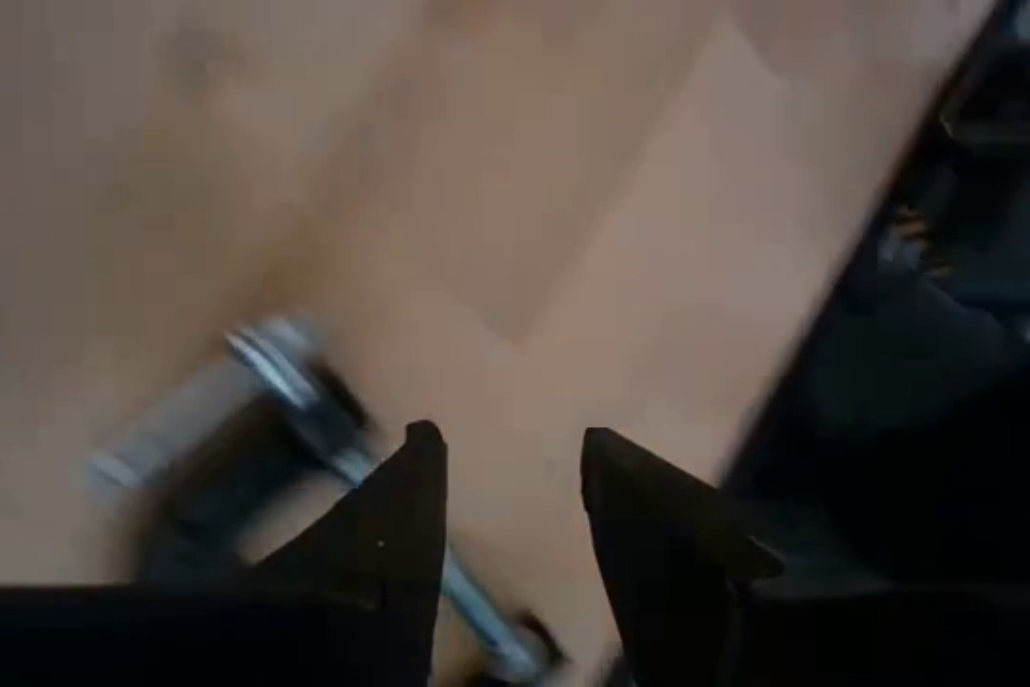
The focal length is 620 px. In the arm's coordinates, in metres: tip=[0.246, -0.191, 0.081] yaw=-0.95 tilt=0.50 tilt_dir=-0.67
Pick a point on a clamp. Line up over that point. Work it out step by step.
Clamp: pixel (288, 430)
Where the gripper would land: (350, 356)
Gap right in the picture ≈ -0.020 m
Gap up in the picture ≈ -0.019 m
Picture right, in the arm's axes = (cos(yaw), sin(yaw)) = (cos(-0.95), sin(-0.95)) = (0.582, -0.813)
Picture up, in the arm's axes = (-sin(yaw), cos(yaw)) = (0.813, 0.582)
Move = gap right × picture right + gap up × picture up = -0.020 × (0.582, -0.813) + (-0.019) × (0.813, 0.582) = (-0.027, 0.005) m
New position = tip + move = (0.246, -0.191) + (-0.027, 0.005) = (0.219, -0.186) m
Distance to move = √((-0.027)² + 0.005²) = 0.027 m
Already lined up (within 0.02 m)? 0.027 ≥ 0.02, so no
